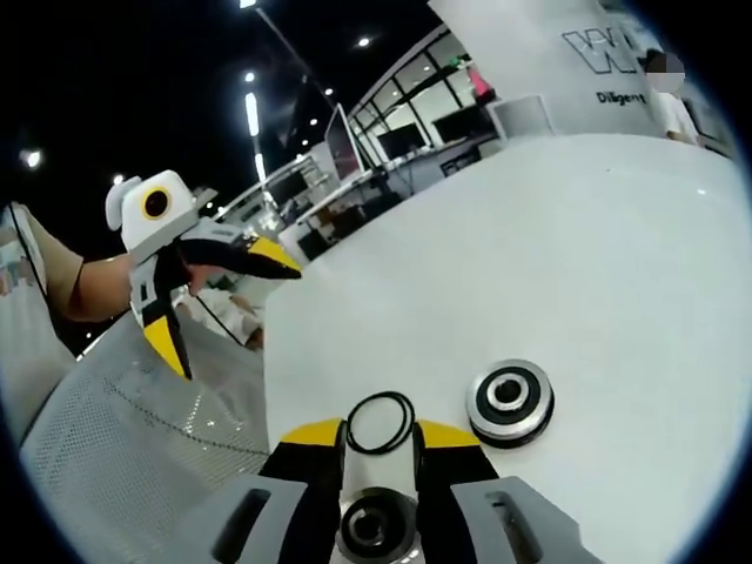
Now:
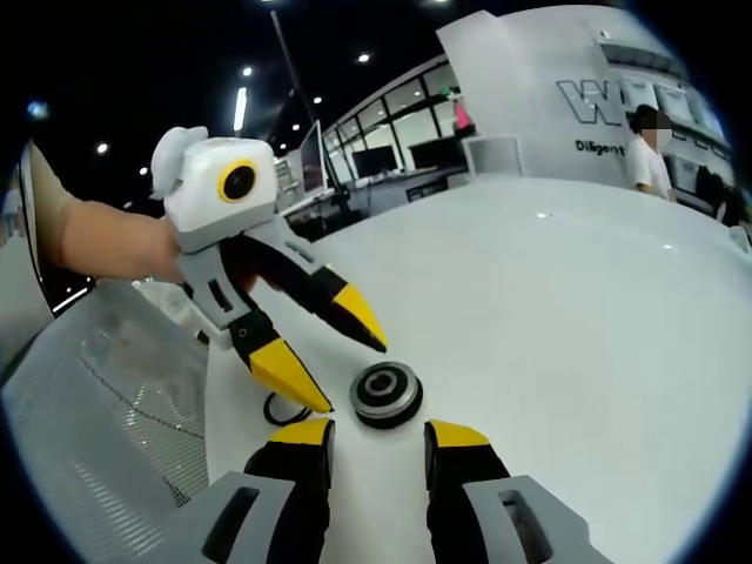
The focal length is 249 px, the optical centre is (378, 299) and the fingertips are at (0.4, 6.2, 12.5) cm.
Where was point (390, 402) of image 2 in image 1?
[522, 418]
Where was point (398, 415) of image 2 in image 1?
[527, 434]
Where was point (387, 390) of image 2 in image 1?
[516, 402]
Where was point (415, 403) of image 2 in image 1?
[547, 413]
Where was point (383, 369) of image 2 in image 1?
[508, 372]
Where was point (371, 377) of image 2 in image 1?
[495, 383]
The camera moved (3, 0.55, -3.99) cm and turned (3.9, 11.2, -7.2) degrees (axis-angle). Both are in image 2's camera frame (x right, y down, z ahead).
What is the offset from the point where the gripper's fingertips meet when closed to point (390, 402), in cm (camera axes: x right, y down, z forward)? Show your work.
Match in image 1: (522, 418)
Lens distortion: too large to triangulate
Depth by eye ≈ 13.1 cm
Right of the camera ≈ 0.7 cm
Down from the camera ≈ 5.8 cm
Offset = (right, down, depth) - fingertips = (0.7, 5.8, 13.1) - (0.4, 6.2, 12.5) = (0.3, -0.4, 0.6) cm
Is that point where the fingertips would close? maybe
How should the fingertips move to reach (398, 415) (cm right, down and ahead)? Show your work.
Match in image 1: (527, 434)
Lens distortion: too large to triangulate
Depth by eye ≈ 12.9 cm
Right of the camera ≈ 1.1 cm
Down from the camera ≈ 6.6 cm
Offset = (right, down, depth) - fingertips = (1.1, 6.6, 12.9) - (0.4, 6.2, 12.5) = (0.7, 0.4, 0.4) cm
Is that point where the fingertips would close? yes
